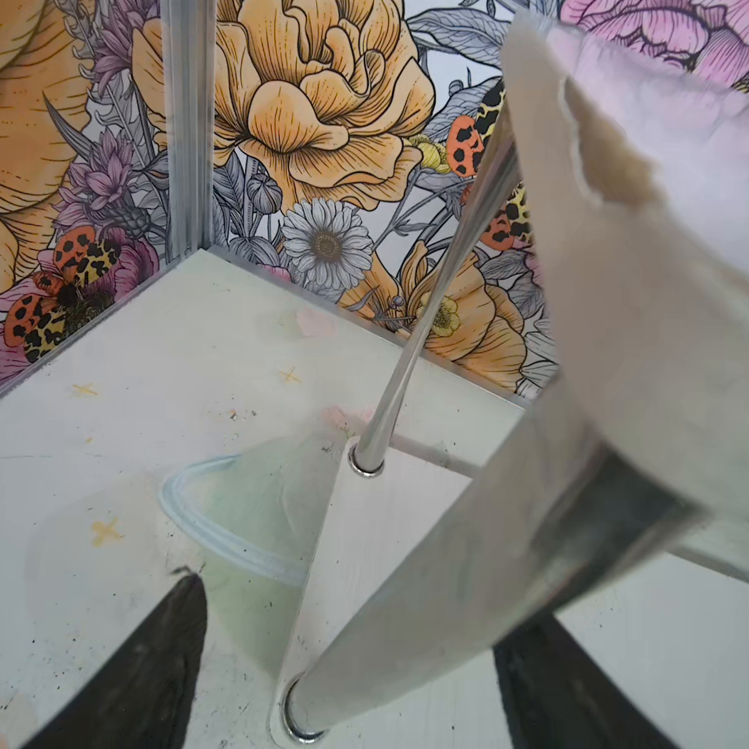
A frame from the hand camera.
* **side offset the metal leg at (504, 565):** Right by 2.5 centimetres.
